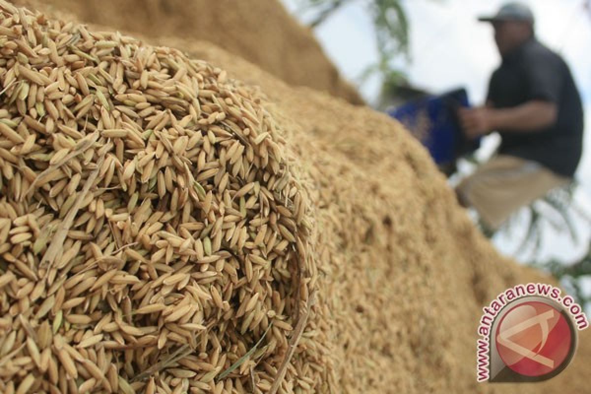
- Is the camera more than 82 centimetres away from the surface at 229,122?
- yes
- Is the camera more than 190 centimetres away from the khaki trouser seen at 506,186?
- yes
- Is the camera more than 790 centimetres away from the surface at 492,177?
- no
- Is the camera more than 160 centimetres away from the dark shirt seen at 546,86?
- yes
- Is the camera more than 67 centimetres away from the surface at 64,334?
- yes
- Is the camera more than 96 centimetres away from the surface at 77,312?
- yes
